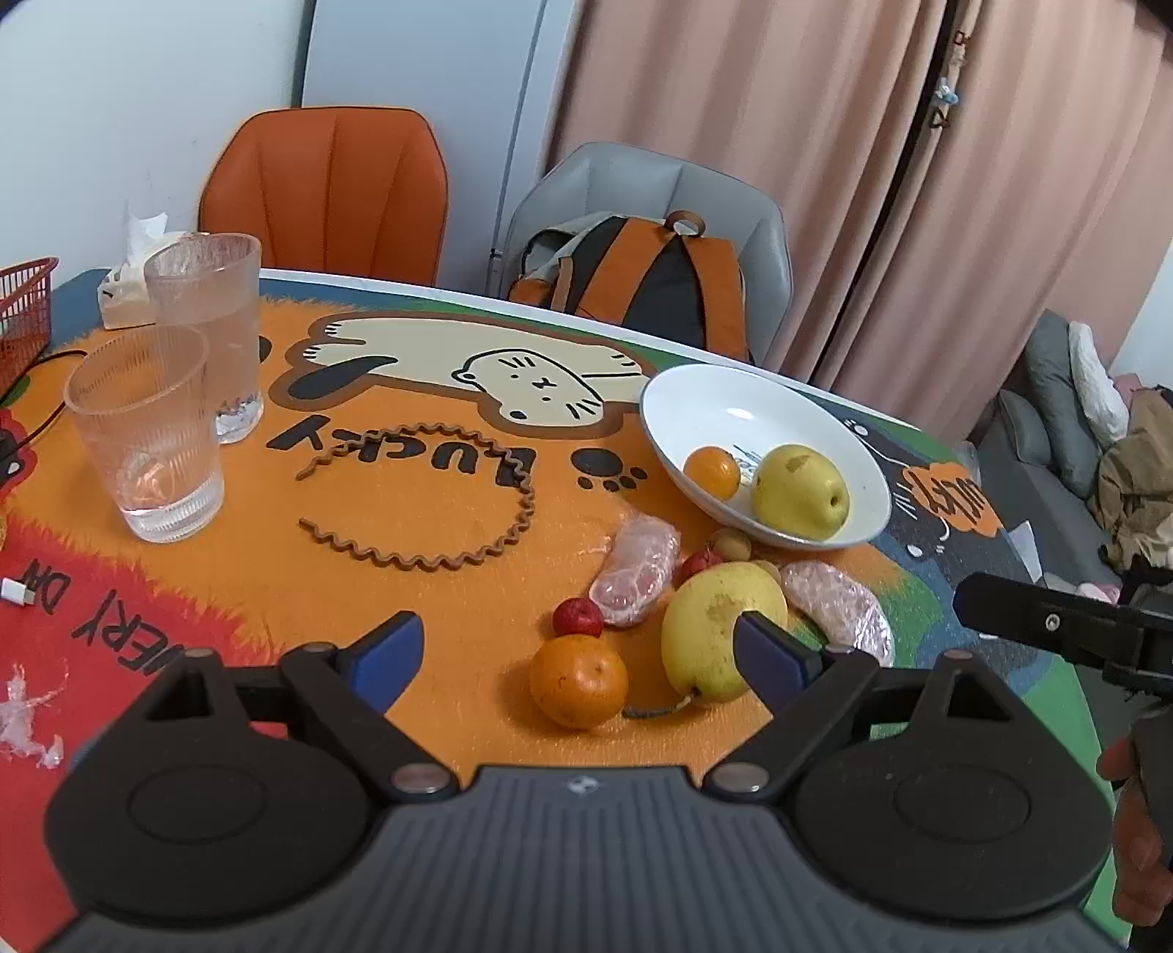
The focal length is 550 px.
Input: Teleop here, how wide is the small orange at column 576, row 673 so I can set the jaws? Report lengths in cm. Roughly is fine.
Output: Approx. 4 centimetres.
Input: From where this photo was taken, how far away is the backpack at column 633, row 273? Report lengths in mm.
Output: Approx. 758 millimetres.
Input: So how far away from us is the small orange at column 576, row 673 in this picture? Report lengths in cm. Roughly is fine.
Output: Approx. 22 centimetres.
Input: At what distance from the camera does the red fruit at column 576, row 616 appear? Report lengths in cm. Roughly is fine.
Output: Approx. 26 centimetres.
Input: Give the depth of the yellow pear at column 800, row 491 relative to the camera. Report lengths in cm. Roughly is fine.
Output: Approx. 32 centimetres.
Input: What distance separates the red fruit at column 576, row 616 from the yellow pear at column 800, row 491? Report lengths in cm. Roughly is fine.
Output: Approx. 16 centimetres.
